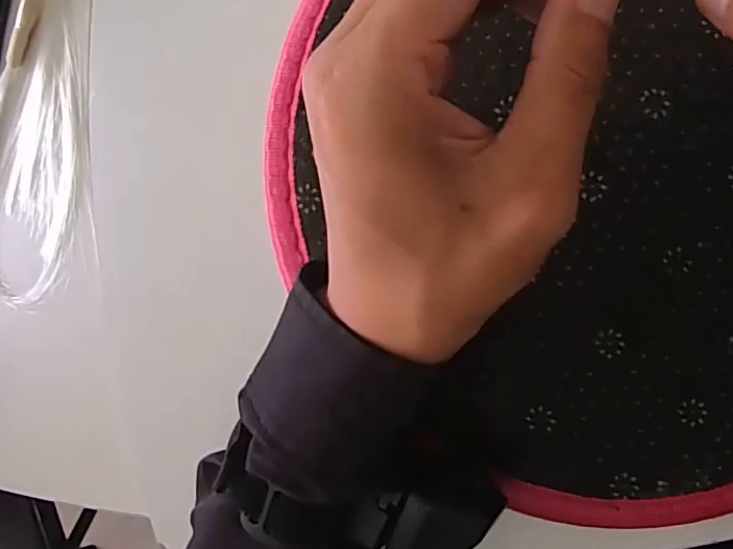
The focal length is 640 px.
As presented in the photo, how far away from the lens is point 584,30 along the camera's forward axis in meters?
0.141

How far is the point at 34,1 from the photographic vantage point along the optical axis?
34.5 centimetres

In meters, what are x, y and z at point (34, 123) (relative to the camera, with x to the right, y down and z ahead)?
(-0.209, -0.081, 0.348)

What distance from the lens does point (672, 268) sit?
21.5 centimetres

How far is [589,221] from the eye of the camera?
226 mm

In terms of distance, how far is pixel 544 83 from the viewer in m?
0.146

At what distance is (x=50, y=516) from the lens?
910 mm

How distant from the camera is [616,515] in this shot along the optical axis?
22.5cm

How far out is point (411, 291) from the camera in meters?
0.166

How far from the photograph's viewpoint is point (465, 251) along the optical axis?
0.518ft
